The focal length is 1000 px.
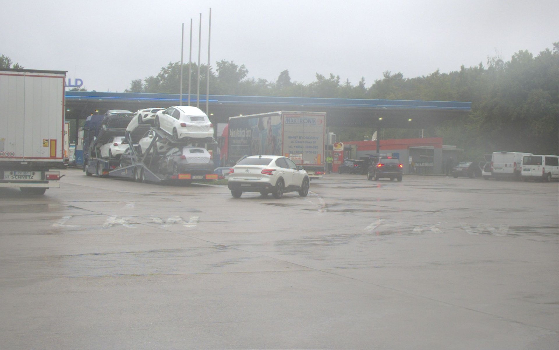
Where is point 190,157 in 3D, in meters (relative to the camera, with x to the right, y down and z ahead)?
(-3.93, -0.62, 45.26)

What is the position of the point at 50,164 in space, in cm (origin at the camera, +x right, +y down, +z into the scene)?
(-720, -20, 3161)

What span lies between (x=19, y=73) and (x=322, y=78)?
26.3 metres

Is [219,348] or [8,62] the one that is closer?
[219,348]

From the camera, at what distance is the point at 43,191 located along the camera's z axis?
31.5 meters

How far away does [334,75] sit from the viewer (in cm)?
5513

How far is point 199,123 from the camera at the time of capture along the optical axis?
45.3 meters

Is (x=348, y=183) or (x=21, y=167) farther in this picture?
(x=348, y=183)

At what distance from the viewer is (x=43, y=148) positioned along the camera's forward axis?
31.5 meters

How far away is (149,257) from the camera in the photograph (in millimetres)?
13816

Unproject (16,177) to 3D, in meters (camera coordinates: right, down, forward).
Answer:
(-8.19, 0.19, 31.27)

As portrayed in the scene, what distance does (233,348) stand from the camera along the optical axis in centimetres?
774

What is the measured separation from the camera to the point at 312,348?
786 centimetres

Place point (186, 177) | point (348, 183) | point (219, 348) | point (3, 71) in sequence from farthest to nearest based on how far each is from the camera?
point (348, 183)
point (186, 177)
point (3, 71)
point (219, 348)

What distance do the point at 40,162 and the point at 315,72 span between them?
25.6 meters

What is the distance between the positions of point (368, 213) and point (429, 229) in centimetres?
499

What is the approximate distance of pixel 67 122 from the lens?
31.7 metres

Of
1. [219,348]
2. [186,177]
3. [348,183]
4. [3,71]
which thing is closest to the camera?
[219,348]

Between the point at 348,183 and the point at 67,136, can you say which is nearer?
the point at 67,136

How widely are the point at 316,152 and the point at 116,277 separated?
4394cm

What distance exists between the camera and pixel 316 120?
55.3 metres

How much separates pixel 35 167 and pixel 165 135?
1677 centimetres

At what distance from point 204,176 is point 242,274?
108ft
